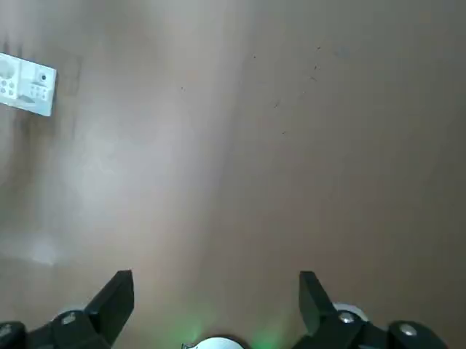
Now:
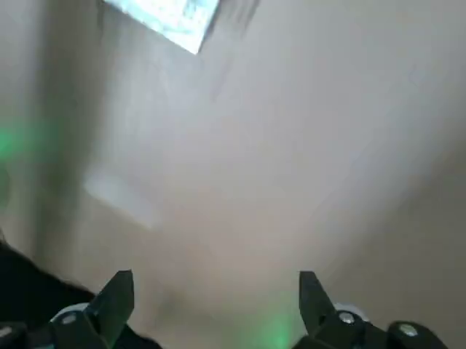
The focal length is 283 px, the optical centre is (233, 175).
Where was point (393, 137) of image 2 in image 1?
[190, 134]
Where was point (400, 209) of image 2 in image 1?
[217, 180]
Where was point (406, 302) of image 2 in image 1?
[255, 249]
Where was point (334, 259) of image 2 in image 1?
[195, 235]
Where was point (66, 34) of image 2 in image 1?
out of view
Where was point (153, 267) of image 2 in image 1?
[66, 302]
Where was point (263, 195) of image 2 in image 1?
[128, 204]
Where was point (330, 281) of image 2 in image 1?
[201, 255]
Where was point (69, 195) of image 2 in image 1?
out of view
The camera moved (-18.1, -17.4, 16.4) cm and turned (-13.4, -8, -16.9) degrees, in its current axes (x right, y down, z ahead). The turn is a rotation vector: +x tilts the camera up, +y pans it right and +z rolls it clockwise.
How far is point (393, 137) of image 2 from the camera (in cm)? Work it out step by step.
Same point in image 1: (190, 134)
Lens distortion: small
Without the rotation = (190, 134) rotated by (13.4, 8, 16.9) degrees = (253, 59)
Disparity in x = 253 - 393 = -140 px
Pixels from centre = 253 - 233 = 20 px
Depth = (focal length * move right - pixels from centre * move ahead) / disparity = (283 * (-18.1) - 20 * 16.4) / (-140) = (-5122.3 - 328) / (-140) = -5450.3 / (-140) = 38.9 cm
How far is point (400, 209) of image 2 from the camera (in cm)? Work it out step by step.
Same point in image 1: (217, 180)
Lens distortion: small
Without the rotation = (217, 180) rotated by (13.4, 8, 16.9) degrees = (265, 115)
Disparity in x = 265 - 400 = -135 px
Pixels from centre = 265 - 233 = 32 px
Depth = (focal length * move right - pixels from centre * move ahead) / disparity = (283 * (-18.1) - 32 * 16.4) / (-135) = (-5122.3 - 524.8) / (-135) = -5647.1 / (-135) = 41.8 cm
